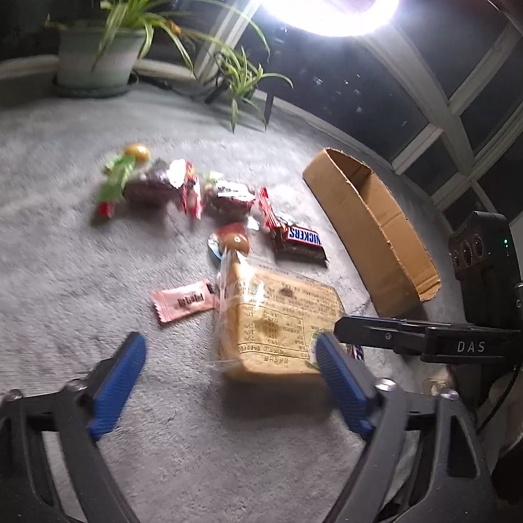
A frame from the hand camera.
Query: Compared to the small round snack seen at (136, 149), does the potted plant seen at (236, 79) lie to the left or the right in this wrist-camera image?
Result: right
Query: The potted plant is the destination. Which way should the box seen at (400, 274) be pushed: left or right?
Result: left
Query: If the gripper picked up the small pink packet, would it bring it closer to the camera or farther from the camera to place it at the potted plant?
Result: farther
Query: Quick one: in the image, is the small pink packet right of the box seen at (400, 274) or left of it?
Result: left
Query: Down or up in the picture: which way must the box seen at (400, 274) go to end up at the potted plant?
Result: up
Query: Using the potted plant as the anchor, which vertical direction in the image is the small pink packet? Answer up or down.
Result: down
